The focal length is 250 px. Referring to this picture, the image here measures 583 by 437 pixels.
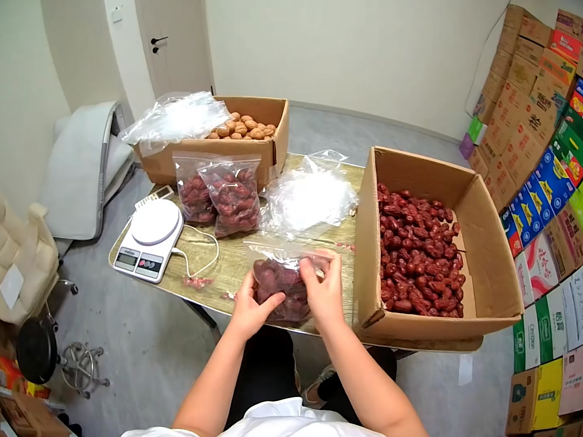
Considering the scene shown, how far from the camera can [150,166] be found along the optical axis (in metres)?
0.605

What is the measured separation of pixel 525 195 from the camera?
1.198m

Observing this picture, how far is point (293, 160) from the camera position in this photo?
0.781 metres

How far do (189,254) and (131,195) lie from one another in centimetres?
161.5

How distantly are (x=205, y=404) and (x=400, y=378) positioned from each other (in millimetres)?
1041

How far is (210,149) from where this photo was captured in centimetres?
53.2

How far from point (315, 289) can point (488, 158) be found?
231.5 centimetres

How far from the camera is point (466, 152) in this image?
7.070 feet

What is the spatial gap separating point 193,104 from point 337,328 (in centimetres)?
70.6

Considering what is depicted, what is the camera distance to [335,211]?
1.965ft

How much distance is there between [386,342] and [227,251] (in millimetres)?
407

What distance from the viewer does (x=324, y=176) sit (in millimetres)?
680

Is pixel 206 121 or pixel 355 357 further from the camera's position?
pixel 206 121

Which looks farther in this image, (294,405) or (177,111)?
(177,111)

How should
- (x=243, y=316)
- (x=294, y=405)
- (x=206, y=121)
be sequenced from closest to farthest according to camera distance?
(x=243, y=316) → (x=294, y=405) → (x=206, y=121)

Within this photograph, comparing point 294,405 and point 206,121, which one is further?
point 206,121

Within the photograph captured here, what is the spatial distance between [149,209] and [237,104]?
0.401 meters

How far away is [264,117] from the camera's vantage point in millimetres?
739

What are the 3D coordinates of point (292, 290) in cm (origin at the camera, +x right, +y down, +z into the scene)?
(0.1, 12.4, 42.1)

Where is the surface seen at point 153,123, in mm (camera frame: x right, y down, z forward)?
(-379, -267, 585)

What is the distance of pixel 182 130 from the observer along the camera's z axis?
56.4cm

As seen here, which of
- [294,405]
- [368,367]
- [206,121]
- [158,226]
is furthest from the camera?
[206,121]

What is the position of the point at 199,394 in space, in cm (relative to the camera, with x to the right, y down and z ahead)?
(-15.1, 28.9, 32.1)
